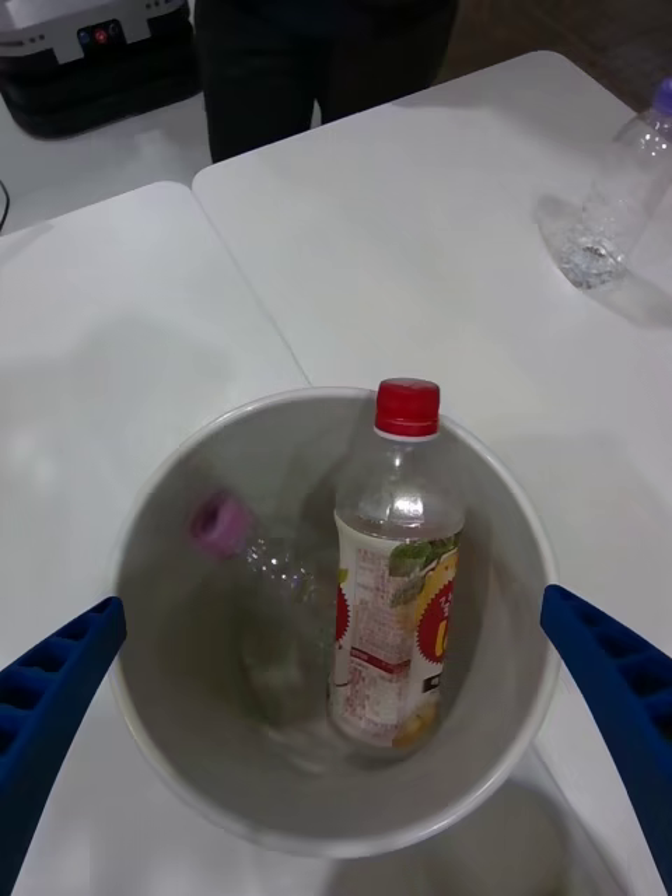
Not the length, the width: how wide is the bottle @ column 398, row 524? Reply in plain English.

The span of the bottle @ column 398, row 524 from edge to edge is 2.3 inches.

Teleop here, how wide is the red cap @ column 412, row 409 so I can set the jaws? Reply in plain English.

Side to side, the width of the red cap @ column 412, row 409 is about 1.1 inches.

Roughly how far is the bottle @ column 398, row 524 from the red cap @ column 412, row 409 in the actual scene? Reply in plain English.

A straight line from the bottle @ column 398, row 524 to the red cap @ column 412, row 409 would be 2.2 inches long.

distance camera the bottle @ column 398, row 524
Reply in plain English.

The photo places the bottle @ column 398, row 524 at a depth of 10.5 inches.

